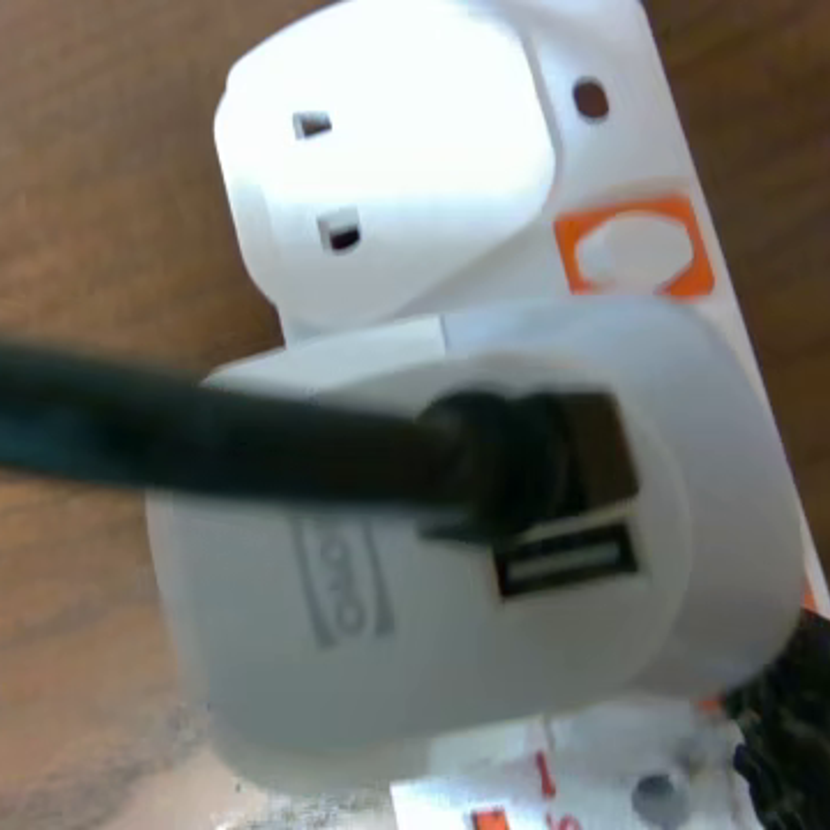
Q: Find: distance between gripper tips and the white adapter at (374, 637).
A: Roughly 23 millimeters.
